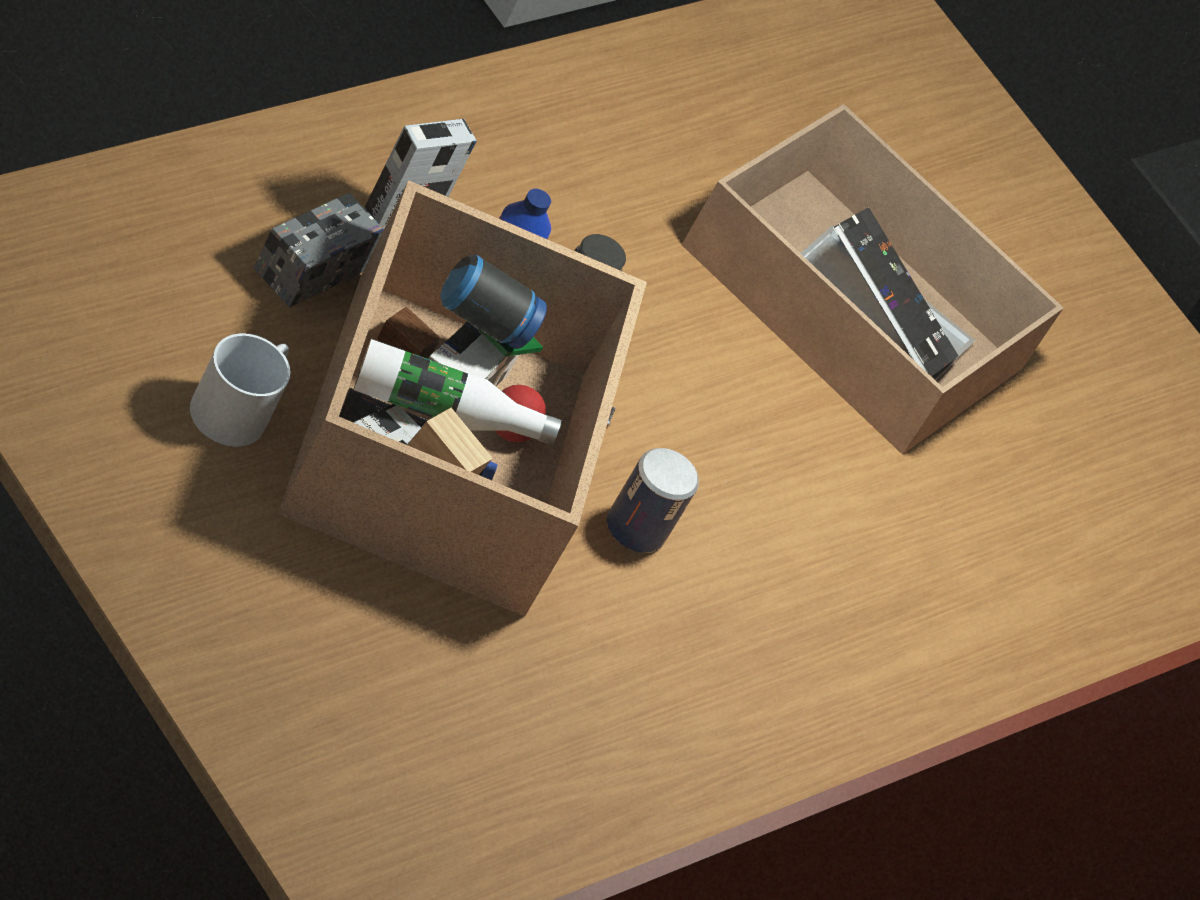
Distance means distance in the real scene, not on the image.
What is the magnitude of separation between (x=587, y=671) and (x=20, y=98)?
62.29 inches

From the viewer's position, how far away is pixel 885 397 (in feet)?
17.287

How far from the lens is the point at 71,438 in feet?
15.849

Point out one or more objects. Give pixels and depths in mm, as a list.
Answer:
- bottle (446, 392): 4877 mm
- block (409, 334): 5061 mm

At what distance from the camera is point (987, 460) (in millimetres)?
5339

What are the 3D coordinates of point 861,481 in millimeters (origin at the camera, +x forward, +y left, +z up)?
(5237, -313, -38)

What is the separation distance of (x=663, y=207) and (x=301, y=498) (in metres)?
0.781

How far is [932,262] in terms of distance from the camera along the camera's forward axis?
5.476m

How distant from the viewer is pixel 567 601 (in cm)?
494.7

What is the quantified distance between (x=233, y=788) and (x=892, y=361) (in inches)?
42.12

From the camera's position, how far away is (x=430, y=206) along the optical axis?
503.3 cm

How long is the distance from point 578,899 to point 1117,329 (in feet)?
4.780

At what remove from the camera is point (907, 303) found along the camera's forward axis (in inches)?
209.90

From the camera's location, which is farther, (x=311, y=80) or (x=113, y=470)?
(x=311, y=80)

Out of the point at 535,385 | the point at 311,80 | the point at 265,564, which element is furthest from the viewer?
the point at 311,80

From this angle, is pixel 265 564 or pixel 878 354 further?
pixel 878 354

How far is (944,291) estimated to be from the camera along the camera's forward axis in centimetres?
548.4

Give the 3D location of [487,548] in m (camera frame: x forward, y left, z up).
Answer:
(4.843, 0.124, -0.109)
